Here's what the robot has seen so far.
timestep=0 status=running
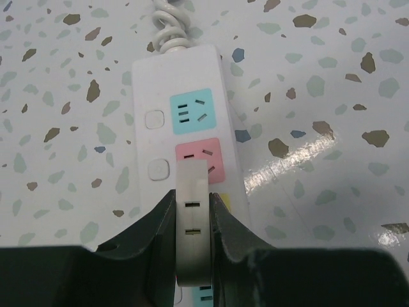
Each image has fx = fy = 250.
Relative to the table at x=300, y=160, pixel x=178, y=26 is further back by 3.3 cm.
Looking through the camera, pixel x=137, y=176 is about 21.9 cm away.
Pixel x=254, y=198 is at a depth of 20.0 cm.
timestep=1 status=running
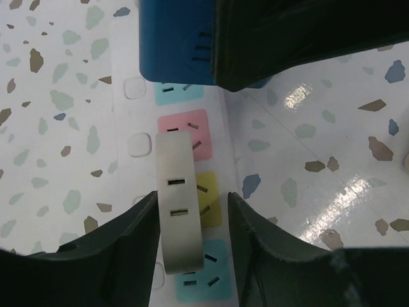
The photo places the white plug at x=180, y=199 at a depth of 10.9 cm.
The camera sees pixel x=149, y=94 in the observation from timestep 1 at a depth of 20.6 cm.
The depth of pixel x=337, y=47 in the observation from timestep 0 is 22.3 cm.
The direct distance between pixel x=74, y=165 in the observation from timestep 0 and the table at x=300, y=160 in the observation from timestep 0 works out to 20.2 cm.
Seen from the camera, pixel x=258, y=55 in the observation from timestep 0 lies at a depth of 23.3 cm.
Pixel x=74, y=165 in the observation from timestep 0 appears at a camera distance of 23.1 cm.
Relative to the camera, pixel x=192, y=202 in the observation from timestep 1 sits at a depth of 10.9 cm.
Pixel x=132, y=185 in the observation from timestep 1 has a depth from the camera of 19.5 cm.
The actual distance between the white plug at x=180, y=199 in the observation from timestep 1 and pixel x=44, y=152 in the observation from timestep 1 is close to 16.4 cm.
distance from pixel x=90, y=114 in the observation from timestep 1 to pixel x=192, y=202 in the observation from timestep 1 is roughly 14.8 cm
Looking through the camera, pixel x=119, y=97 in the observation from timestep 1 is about 20.9 cm away.
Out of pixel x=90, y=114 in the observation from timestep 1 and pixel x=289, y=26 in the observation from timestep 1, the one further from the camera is pixel x=90, y=114 in the observation from timestep 1.
